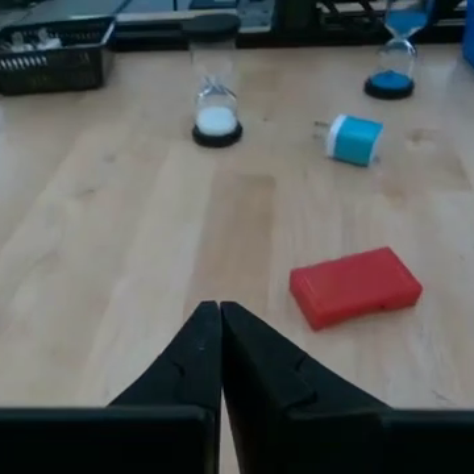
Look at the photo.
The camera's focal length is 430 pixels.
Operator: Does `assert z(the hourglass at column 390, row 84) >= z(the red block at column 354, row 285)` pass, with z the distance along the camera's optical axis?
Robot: yes
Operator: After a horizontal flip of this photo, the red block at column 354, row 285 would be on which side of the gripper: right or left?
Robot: left
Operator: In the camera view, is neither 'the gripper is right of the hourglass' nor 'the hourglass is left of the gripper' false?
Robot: no
